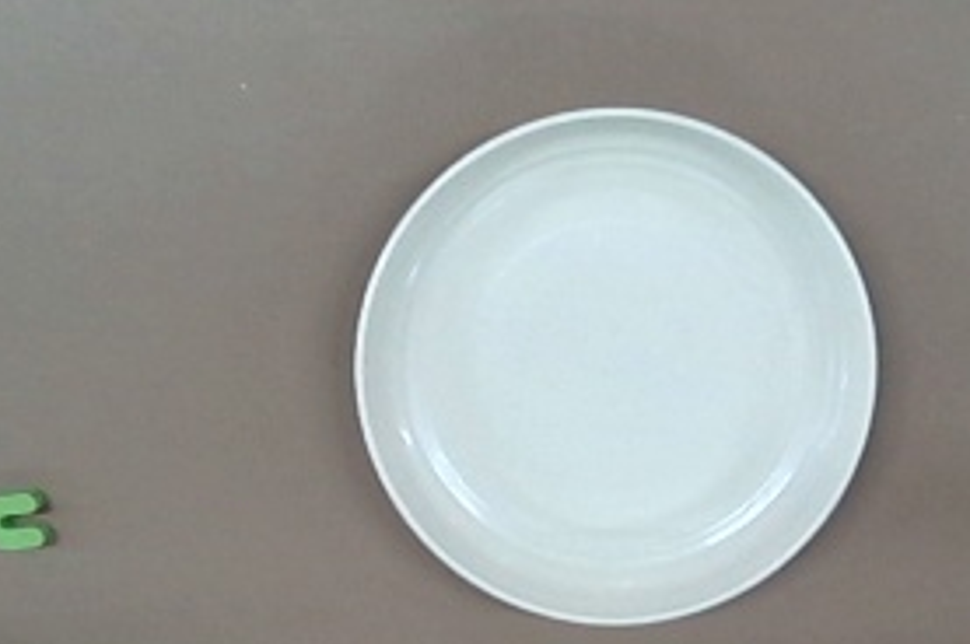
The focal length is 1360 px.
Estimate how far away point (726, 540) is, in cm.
54.8
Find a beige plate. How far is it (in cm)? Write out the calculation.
Position in the image: (618, 365)
Edge pixels: (355, 367), (877, 367)
Size in pixels = 877 - 355 = 522 px
Physical size ≈ 19.9 cm
Depth = focal length * physical size / size in pixels = 1360 * 19.9 / 522 = 51.8 cm
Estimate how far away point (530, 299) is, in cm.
53.0
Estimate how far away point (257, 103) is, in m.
0.516
